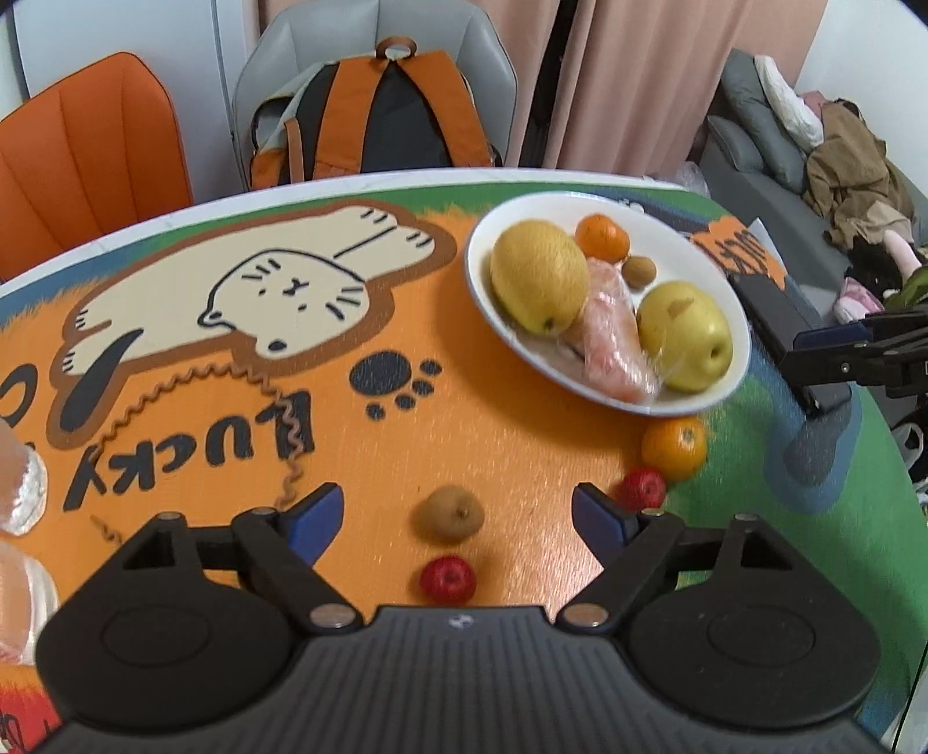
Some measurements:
(1) After mirroring the image horizontally, which of the two has the larger x coordinate, the brown fruit at x=452, y=514 or the plastic-wrapped pink fruit at x=616, y=368?
Solution: The brown fruit
(2) To stack the plastic-wrapped pink fruit at x=616, y=368 on top of the brown fruit at x=452, y=514, which way across the picture must the plastic-wrapped pink fruit at x=616, y=368 be moved, left or right?
Solution: Left
(3) Which side edge, right or left, would the white plate at x=678, y=260 leave the frame through if it took the shortest horizontal path out?
Solution: Right
